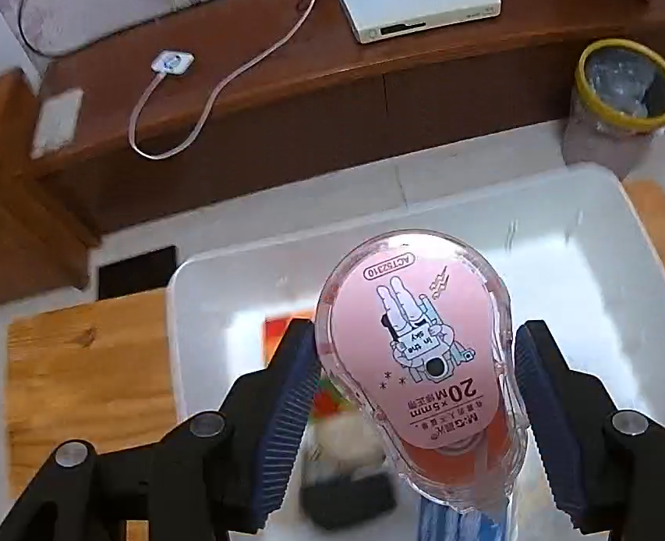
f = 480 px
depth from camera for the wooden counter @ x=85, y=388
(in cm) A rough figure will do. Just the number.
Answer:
35
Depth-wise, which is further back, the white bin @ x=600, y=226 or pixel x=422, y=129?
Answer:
pixel x=422, y=129
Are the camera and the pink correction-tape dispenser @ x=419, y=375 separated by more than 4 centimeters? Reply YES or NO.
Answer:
YES.
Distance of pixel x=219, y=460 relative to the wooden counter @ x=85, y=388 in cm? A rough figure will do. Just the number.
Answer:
34
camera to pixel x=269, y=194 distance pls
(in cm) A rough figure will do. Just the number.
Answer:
115
